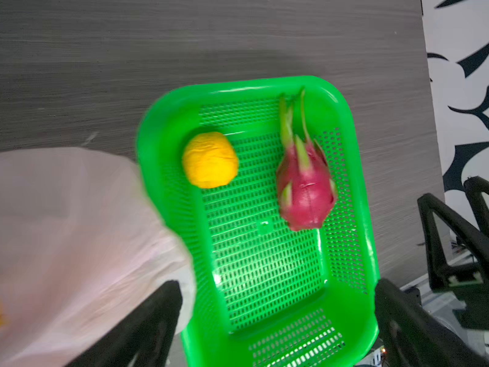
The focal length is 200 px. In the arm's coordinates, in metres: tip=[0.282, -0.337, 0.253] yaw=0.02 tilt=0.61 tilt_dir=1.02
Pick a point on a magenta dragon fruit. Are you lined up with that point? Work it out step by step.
Magenta dragon fruit: pixel (305, 193)
Where the gripper would land if lowered straight down: (218, 217)
Offset right in the image ~ 0.103 m
Offset up in the image ~ 0.035 m
Image right, in the arm's axes = (cos(yaw), sin(yaw)) = (cos(0.02), sin(0.02)) = (1.000, 0.020)
Image up, in the arm's axes = (-sin(yaw), cos(yaw)) = (-0.020, 1.000)
Move = offset right * image right + offset up * image up = 0.103 * (1.000, 0.020) + 0.035 * (-0.020, 1.000) = (0.102, 0.037) m
Goal = tip + move = (0.282, -0.337) + (0.102, 0.037) = (0.384, -0.300) m
Length of the move = sqrt(0.102**2 + 0.037**2) = 0.109 m
Lined up (within 0.02 m)? 0.109 >= 0.02, so no
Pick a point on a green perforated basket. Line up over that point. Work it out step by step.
Green perforated basket: pixel (360, 190)
Where the gripper would land if lowered straight down: (218, 217)
Offset right in the image ~ 0.188 m
Offset up in the image ~ 0.037 m
Image right, in the arm's axes = (cos(yaw), sin(yaw)) = (cos(0.02), sin(0.02)) = (1.000, 0.020)
Image up, in the arm's axes = (-sin(yaw), cos(yaw)) = (-0.020, 1.000)
Move = offset right * image right + offset up * image up = 0.188 * (1.000, 0.020) + 0.037 * (-0.020, 1.000) = (0.187, 0.041) m
Goal = tip + move = (0.282, -0.337) + (0.187, 0.041) = (0.469, -0.296) m
Length of the move = sqrt(0.187**2 + 0.041**2) = 0.191 m
Lined up already (within 0.02 m)? 0.191 >= 0.02, so no
